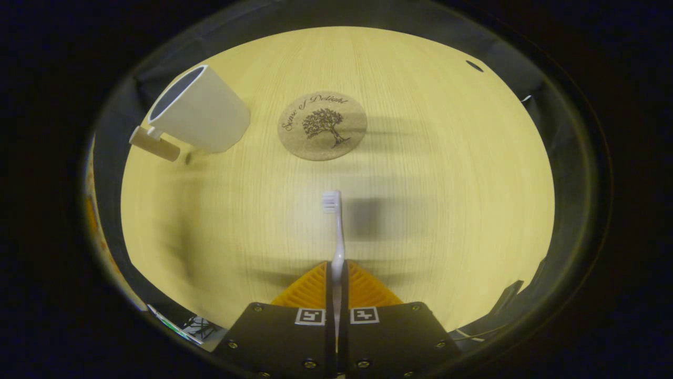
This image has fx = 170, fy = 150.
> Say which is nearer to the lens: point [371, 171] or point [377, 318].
point [377, 318]
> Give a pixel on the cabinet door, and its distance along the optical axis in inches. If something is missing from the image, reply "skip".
skip
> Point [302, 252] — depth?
6.1 inches
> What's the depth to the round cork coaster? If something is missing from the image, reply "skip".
6.2 inches
